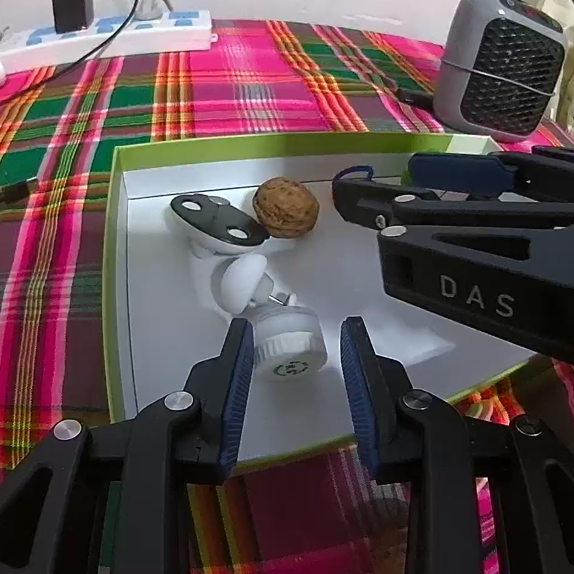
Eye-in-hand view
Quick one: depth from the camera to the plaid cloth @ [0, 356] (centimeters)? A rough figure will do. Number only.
12
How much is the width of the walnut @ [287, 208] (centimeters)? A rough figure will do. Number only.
3
